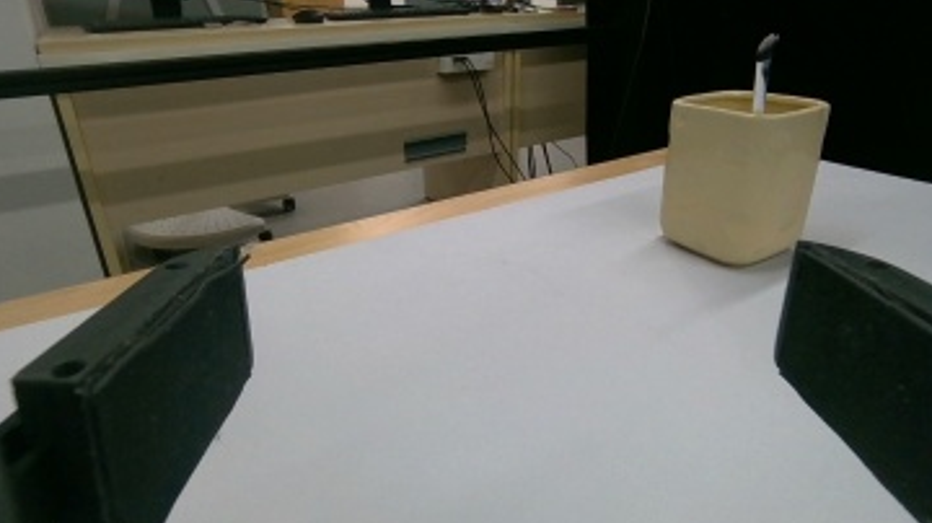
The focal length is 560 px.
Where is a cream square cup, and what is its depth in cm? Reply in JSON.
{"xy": [741, 161], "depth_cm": 36.5}
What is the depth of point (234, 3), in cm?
196.5
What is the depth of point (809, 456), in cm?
23.5
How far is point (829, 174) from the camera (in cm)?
57.9
